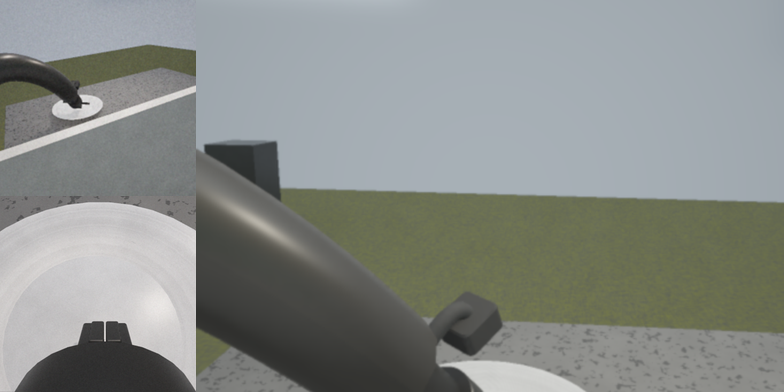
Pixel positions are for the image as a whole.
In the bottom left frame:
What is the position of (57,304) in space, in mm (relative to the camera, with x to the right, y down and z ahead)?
(-36, 9, 141)

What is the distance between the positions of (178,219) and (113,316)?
139mm

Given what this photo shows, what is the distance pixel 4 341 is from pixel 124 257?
130 millimetres

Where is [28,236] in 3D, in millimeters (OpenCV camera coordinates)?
(-69, -57, 158)

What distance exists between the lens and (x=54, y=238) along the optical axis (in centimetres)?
16.2

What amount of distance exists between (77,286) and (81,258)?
32 millimetres

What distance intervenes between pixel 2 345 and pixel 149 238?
0.16m

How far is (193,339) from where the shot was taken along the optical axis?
11.9 cm

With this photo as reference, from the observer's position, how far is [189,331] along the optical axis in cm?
12.2

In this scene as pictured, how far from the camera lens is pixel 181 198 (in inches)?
7.50

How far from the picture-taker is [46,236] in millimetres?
161

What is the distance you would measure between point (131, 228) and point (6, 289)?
5.23 inches

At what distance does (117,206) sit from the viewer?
0.524ft

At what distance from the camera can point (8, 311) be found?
141 mm

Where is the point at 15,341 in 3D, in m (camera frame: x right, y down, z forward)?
(-0.067, 0.039, 0.131)

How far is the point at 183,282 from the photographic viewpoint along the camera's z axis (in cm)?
13.5

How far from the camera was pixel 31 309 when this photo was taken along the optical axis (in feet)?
0.46
